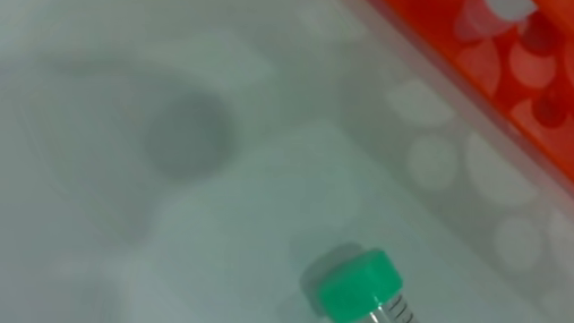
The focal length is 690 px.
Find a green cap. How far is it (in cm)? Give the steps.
Pixel: (366, 281)
Edge pixels: (323, 308), (393, 265)
Span in pixels = sqrt((393 - 323)**2 + (308 - 265)**2) = 82 px
Real span ~ 2.1 cm
Distance from the camera = focal length * real span / span in pixels = 690 * 2.1 / 82 = 17.7 cm
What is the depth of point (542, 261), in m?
0.212
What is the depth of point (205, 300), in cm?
17.6
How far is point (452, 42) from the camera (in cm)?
20.4
